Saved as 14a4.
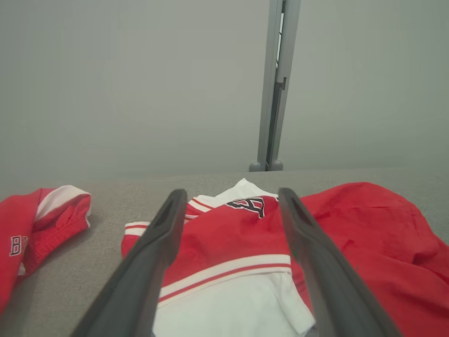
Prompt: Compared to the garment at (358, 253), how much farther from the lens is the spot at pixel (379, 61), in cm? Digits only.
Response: 37.6

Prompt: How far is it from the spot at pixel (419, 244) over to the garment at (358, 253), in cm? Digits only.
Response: 7.3

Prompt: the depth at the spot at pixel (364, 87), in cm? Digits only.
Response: 65.5

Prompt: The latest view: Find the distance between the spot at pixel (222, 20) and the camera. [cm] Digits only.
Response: 56.8

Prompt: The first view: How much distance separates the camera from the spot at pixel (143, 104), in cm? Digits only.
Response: 66.5

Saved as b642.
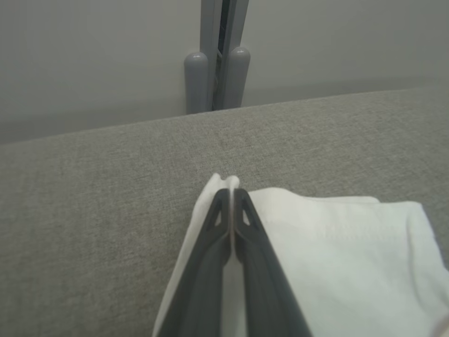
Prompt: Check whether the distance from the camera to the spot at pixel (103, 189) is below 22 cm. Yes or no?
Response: Yes.

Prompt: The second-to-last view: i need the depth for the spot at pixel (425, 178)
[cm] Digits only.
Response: 43.8

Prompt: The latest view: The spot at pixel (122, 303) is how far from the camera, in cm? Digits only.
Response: 8.3

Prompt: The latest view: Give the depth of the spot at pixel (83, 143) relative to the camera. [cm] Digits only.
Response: 13.0

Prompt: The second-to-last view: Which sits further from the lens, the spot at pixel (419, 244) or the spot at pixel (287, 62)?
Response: spot at pixel (287, 62)

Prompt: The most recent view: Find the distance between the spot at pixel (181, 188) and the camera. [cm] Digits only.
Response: 11.6

